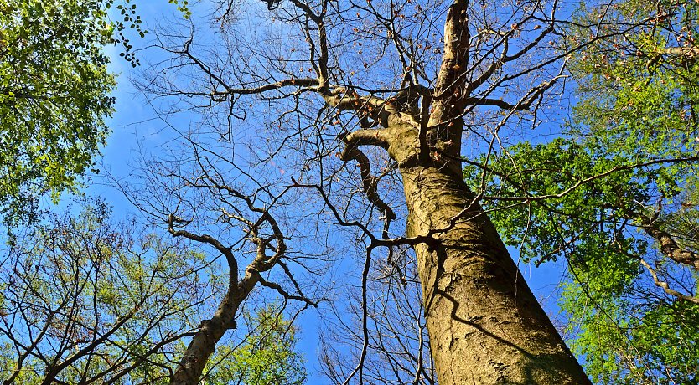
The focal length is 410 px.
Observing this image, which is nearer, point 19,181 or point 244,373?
point 19,181

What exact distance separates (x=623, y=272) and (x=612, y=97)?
4.23m

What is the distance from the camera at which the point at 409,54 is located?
10.1ft

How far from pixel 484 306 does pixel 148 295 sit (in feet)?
16.0

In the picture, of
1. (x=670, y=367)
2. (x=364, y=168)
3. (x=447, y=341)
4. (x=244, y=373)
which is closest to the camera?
(x=447, y=341)

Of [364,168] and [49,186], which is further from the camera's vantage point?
[49,186]

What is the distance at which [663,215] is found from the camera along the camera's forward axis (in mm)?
5512

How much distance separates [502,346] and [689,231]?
21.9 ft

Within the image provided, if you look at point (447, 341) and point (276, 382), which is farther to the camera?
point (276, 382)

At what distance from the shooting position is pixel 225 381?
10008 mm

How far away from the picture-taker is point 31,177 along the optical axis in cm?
749

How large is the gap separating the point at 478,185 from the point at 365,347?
522 cm

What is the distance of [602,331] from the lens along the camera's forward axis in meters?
6.43

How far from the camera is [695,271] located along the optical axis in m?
6.91

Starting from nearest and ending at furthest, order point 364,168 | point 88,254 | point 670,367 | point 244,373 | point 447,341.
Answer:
point 447,341 → point 364,168 → point 88,254 → point 670,367 → point 244,373

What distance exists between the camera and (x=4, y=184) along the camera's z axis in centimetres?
726

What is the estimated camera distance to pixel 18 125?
7.38m

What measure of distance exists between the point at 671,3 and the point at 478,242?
2.97 meters

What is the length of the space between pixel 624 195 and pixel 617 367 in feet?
10.8

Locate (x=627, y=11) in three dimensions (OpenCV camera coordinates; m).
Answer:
(2.83, -1.85, 4.19)

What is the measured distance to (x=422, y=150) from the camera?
9.34 feet

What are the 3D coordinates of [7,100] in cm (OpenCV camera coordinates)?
(-569, -153, 685)

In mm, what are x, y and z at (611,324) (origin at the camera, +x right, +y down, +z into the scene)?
(4730, 2384, 7438)
